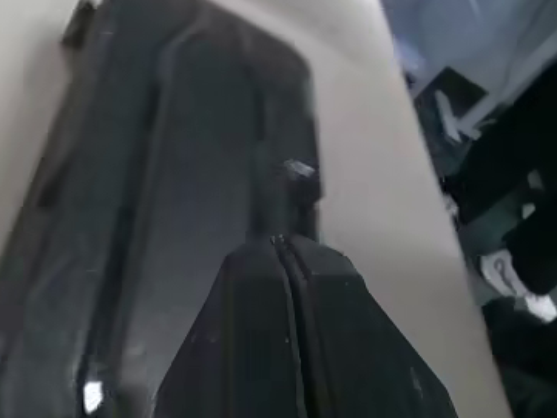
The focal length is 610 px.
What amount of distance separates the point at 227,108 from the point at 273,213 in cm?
3.8

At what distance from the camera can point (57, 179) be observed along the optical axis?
0.136m

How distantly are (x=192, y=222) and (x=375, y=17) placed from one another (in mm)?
267

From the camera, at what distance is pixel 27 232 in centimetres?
12.5

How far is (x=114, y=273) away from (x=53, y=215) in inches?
0.74

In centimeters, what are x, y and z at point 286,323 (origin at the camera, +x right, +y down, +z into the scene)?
(0.1, 1.3, 6.8)

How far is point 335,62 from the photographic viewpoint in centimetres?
30.7

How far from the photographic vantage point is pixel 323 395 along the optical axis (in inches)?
2.39

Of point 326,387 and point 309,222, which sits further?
point 309,222

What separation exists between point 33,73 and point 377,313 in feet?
0.505

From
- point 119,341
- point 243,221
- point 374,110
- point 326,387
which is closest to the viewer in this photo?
point 326,387

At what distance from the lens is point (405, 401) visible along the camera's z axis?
0.206 ft

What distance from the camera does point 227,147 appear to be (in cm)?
17.6

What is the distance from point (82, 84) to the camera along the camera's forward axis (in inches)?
6.31

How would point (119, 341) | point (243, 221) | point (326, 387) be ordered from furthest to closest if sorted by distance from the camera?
point (243, 221) → point (119, 341) → point (326, 387)

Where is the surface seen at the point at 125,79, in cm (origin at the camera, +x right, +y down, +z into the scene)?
(-4.3, -3.6, 16.8)

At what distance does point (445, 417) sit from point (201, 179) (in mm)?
109

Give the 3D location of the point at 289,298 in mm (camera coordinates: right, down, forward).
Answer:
(1, 10, 72)

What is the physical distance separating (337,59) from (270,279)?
0.822 feet

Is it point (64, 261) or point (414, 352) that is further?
point (64, 261)

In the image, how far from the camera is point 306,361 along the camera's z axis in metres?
0.064

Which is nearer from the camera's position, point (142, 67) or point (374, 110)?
point (142, 67)

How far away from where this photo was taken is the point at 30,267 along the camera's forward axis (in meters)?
0.119
